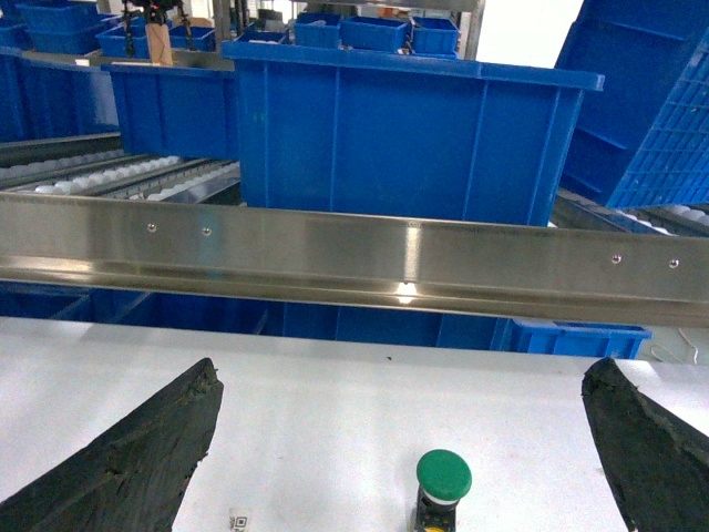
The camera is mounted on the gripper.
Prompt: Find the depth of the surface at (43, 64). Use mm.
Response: ~865mm

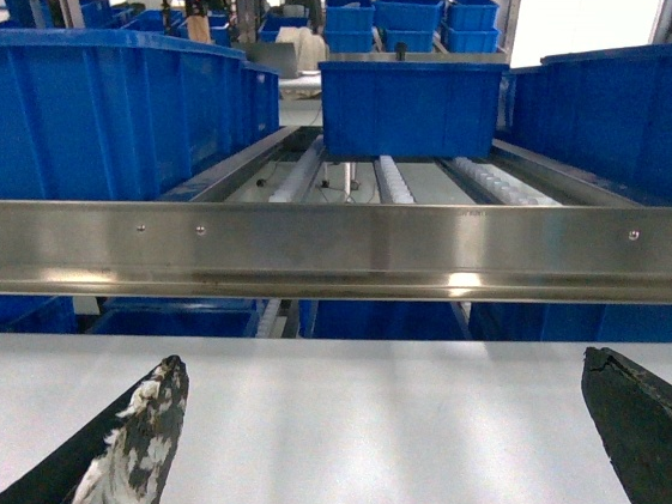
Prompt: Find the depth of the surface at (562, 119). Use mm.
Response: ~785mm

